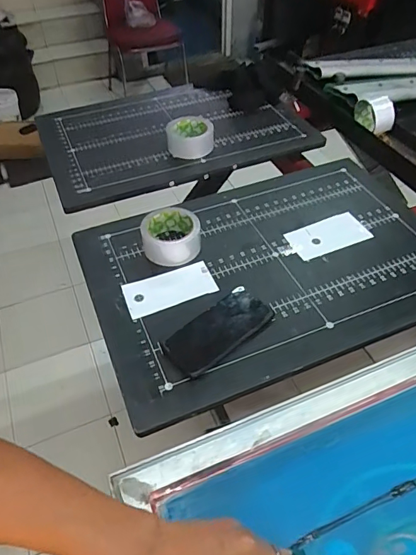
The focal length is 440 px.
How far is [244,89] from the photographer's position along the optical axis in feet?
3.635

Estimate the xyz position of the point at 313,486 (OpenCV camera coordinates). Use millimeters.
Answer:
(117, 233, 496)

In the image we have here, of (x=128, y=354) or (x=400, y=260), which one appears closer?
(x=128, y=354)

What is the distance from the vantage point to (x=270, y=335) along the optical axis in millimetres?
633

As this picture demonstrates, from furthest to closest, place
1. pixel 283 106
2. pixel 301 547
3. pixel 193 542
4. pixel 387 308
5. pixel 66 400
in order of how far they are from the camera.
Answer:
pixel 66 400
pixel 283 106
pixel 387 308
pixel 301 547
pixel 193 542

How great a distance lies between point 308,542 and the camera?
1.506 ft

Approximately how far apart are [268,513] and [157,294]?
34.1cm

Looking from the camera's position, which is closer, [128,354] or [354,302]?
[128,354]

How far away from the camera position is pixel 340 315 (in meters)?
0.663

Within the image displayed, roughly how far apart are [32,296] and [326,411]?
167.8 cm

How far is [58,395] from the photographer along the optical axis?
1541mm

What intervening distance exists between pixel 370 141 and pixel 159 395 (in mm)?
830

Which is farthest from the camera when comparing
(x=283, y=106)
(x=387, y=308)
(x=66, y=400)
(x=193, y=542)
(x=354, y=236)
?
(x=66, y=400)

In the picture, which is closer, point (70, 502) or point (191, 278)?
point (70, 502)

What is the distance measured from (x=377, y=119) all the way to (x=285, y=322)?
0.586 meters

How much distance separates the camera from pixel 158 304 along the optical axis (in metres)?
0.676

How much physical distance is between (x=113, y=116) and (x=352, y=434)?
3.001 ft

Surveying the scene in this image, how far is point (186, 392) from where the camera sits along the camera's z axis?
1.893 ft

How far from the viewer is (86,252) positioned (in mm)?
777

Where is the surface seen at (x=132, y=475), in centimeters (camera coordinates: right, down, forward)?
(-8.3, 21.7, 48.3)

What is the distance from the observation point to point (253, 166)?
946mm

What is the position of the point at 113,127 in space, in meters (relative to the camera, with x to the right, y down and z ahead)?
(-0.245, -0.388, 1.114)

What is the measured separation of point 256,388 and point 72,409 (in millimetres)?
1103
